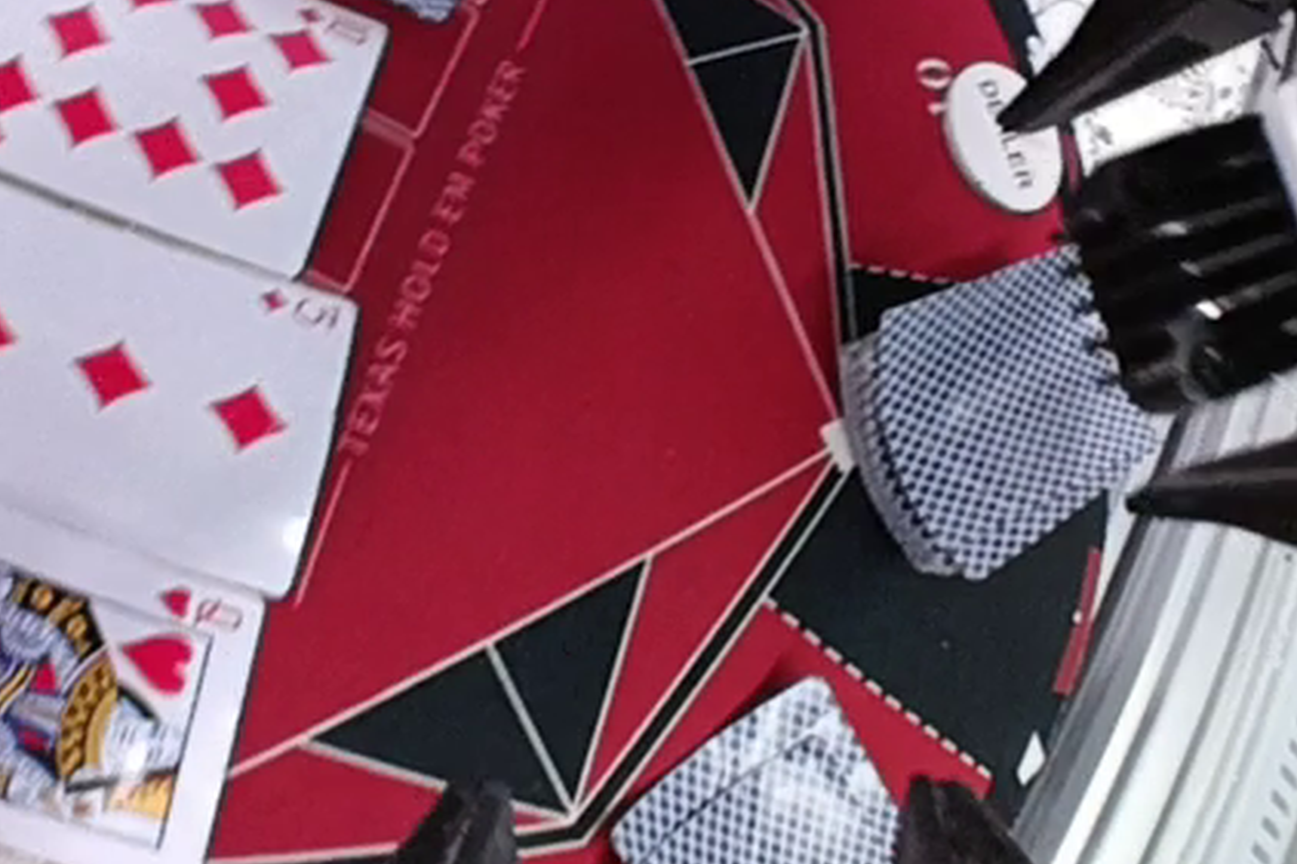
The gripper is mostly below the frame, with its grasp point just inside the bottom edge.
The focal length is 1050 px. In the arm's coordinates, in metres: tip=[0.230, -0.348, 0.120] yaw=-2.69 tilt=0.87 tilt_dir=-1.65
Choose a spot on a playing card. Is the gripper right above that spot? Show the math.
Playing card: pixel (130, 75)
Going straight down, the gripper lands at: (413, 702)
Offset right in the picture ≈ -0.067 m
Offset up in the picture ≈ 0.115 m
Picture right, in the arm's axes = (cos(yaw), sin(yaw)) = (cos(-2.69), sin(-2.69)) = (-0.900, -0.436)
Picture up, in the arm's axes = (-sin(yaw), cos(yaw)) = (0.436, -0.900)
Move = offset right × picture right + offset up × picture up = -0.067 × (-0.900, -0.436) + 0.115 × (0.436, -0.900) = (0.110, -0.074) m
New position = tip + move = (0.230, -0.348) + (0.110, -0.074) = (0.340, -0.422) m
Distance to move = √(0.110² + (-0.074)²) = 0.133 m
Lined up (within 0.02 m)? 0.133 ≥ 0.02, so no
